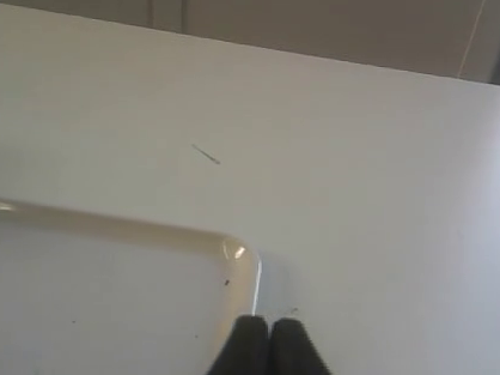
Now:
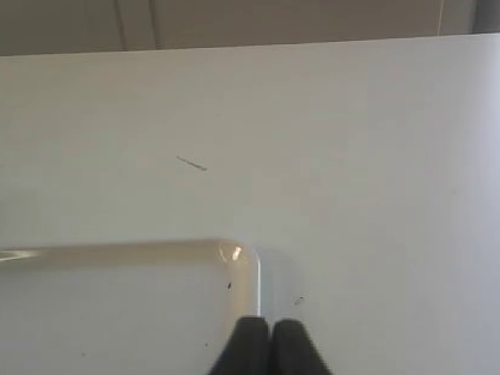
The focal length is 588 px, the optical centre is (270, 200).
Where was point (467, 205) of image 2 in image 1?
[469, 249]
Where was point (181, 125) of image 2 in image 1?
[198, 113]
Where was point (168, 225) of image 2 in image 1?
[172, 210]
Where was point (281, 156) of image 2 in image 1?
[294, 164]
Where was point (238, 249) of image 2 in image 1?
[242, 249]
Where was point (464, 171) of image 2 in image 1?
[470, 216]
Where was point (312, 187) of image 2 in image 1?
[321, 201]
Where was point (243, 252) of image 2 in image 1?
[246, 252]
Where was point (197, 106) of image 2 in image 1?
[217, 98]
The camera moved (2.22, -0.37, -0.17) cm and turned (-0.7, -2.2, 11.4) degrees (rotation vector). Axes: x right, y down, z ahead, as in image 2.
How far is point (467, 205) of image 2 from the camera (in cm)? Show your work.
Match in image 1: (469, 249)
Lens distortion: small
Without the rotation = (469, 249) rotated by (0.7, 2.2, -11.4) degrees = (499, 199)
Parallax in x = 499 - 467 = 32 px
Pixels from centre = 499 - 270 = 229 px
Depth = (focal length * move right - pixels from centre * move ahead) / parallax = (588 * 2.22 - 229 * (-0.17)) / 32 = (1305.36 - (-38.93)) / 32 = 1344.29 / 32 = 42.0 cm
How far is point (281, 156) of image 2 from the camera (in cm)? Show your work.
Match in image 1: (294, 164)
Lens distortion: small
Without the rotation = (294, 164) rotated by (0.7, 2.2, -11.4) degrees = (308, 150)
Parallax in x = 308 - 281 = 27 px
Pixels from centre = 308 - 270 = 38 px
Depth = (focal length * move right - pixels from centre * move ahead) / parallax = (588 * 2.22 - 38 * (-0.17)) / 27 = (1305.36 - (-6.46)) / 27 = 1311.82 / 27 = 48.6 cm
